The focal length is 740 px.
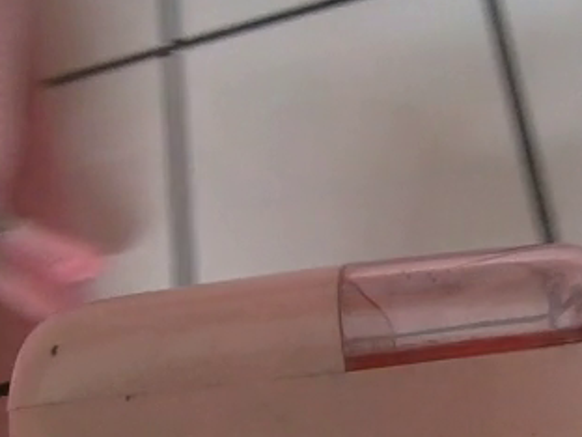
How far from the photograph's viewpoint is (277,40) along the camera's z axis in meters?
0.23

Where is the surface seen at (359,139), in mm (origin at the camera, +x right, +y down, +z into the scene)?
(19, -22, 209)

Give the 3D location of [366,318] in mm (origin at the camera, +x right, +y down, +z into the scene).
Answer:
(8, 11, 79)

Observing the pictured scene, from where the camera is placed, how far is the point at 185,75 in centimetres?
23.6

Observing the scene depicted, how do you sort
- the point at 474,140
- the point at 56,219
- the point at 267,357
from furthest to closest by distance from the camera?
the point at 56,219 > the point at 474,140 > the point at 267,357

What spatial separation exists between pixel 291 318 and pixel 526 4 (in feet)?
0.52

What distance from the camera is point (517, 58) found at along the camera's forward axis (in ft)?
0.66

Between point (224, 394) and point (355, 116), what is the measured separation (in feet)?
0.47

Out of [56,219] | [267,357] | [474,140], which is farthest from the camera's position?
[56,219]

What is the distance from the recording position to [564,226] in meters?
0.18

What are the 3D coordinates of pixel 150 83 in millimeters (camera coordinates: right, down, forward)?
(-45, -43, 239)

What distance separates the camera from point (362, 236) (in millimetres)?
199

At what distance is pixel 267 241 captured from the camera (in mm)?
208

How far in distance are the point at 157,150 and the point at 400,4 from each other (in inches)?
3.36

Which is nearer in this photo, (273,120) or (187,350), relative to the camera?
(187,350)

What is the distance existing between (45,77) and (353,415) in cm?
21.0

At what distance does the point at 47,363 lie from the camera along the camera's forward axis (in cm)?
8.4

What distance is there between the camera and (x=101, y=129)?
239 mm

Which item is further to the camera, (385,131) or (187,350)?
(385,131)

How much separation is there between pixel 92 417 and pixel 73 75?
0.19 metres

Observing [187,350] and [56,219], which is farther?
[56,219]

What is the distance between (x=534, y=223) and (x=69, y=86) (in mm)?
156

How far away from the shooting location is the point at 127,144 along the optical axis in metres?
0.23
